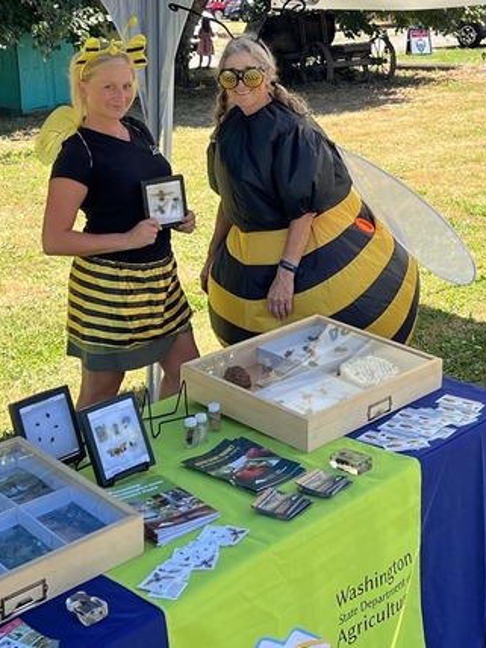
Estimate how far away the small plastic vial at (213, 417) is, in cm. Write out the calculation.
Opposite edges: (212, 402), (216, 432)
True size ≈ 7.8 cm
Size in pixels = √((216 - 212)² + (432 - 402)²) = 30 px
Focal length ≈ 940 px
Depth = focal length × true size / size in pixels = 940 × 7.8 / 30 = 244.4 cm
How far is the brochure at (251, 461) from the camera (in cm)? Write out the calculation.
Opposite edges: (183, 461), (305, 469)
True size ≈ 28.9 cm
Size in pixels = √((305 - 183)² + (469 - 461)²) = 122 px
Depth = focal length × true size / size in pixels = 940 × 28.9 / 122 = 222.7 cm
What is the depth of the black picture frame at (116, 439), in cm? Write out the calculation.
Opposite edges: (104, 401), (128, 477)
True size ≈ 18.5 cm
Size in pixels = √((128 - 104)² + (477 - 401)²) = 80 px
Depth = focal length × true size / size in pixels = 940 × 18.5 / 80 = 217.4 cm
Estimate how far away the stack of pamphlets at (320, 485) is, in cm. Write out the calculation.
Opposite edges: (297, 479), (345, 488)
True size ≈ 11.0 cm
Size in pixels = √((345 - 297)² + (488 - 479)²) = 49 px
Depth = focal length × true size / size in pixels = 940 × 11.0 / 49 = 211.0 cm
